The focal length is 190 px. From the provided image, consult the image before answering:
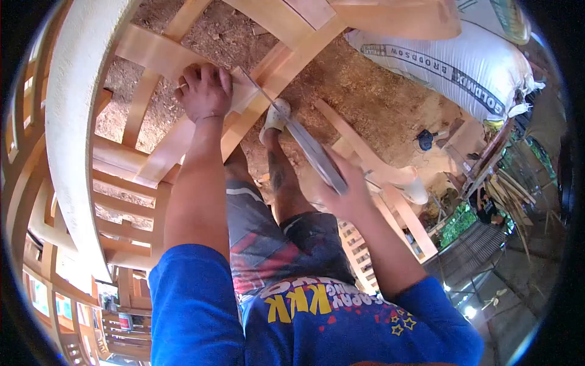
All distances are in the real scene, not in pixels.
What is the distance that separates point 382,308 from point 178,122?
1.791 feet

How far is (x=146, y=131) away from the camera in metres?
0.684

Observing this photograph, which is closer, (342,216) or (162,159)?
(342,216)

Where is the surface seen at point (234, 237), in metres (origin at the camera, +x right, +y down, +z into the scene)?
(-0.135, 0.144, 0.421)

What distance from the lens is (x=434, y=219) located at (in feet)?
14.179

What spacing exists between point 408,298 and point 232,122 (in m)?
0.583

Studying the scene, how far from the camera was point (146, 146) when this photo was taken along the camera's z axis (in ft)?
2.416

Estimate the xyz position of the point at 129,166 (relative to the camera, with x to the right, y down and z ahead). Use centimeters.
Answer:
(-43.9, -3.1, 36.8)

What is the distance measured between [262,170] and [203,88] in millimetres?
881

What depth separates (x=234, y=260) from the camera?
0.410 metres

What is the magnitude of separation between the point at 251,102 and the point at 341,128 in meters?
0.477

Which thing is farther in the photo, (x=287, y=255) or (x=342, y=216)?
(x=287, y=255)

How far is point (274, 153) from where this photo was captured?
0.842 meters

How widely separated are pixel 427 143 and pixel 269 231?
1808 mm

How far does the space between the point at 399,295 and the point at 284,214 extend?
45.3 centimetres

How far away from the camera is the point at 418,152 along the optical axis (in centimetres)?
179.7

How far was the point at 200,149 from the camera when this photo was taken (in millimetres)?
270

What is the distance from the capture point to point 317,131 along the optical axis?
1.126 m

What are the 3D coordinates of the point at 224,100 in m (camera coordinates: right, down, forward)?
(-0.136, -0.156, 0.342)

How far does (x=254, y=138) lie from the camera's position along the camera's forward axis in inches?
39.04
